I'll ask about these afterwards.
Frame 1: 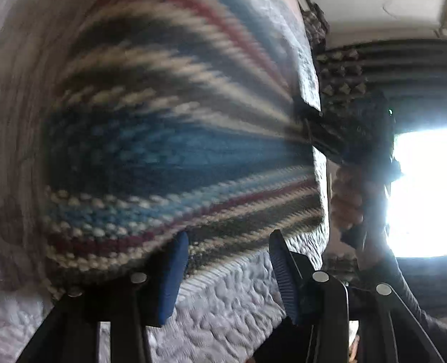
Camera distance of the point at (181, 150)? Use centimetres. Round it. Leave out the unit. 10
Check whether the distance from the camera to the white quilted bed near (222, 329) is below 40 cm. Yes
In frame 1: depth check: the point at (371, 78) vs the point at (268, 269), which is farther point at (371, 78)
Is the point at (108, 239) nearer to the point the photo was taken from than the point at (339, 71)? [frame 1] Yes
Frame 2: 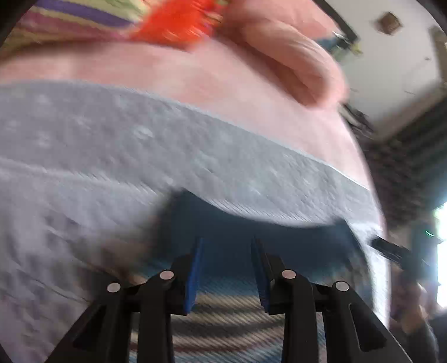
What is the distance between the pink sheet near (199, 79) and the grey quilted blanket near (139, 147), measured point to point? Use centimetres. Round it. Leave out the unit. 19
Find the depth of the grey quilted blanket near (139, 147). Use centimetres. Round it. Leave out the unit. 19
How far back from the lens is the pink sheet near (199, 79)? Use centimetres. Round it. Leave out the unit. 30
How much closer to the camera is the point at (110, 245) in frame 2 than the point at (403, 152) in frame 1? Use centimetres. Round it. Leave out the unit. 165
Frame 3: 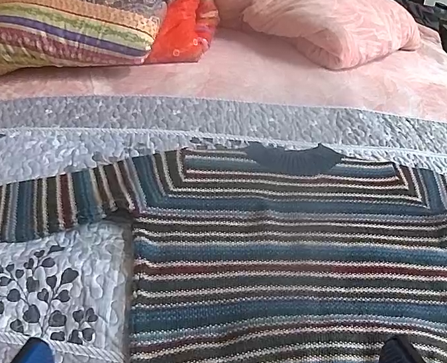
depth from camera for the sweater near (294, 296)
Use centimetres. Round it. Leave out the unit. 54
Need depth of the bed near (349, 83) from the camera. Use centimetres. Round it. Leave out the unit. 107
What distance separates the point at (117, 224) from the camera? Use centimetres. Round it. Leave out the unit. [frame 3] 63
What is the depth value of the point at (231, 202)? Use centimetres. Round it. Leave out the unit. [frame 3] 68
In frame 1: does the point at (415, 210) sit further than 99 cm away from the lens Yes
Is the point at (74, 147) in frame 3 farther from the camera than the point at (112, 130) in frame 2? Yes
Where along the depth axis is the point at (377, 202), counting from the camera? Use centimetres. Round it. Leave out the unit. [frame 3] 70
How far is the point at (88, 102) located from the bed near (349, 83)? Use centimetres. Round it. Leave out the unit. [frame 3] 69
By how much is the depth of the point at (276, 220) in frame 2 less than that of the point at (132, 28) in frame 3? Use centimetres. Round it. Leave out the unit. 69
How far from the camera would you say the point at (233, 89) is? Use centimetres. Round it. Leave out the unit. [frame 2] 34
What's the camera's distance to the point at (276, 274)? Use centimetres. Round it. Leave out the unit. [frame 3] 57
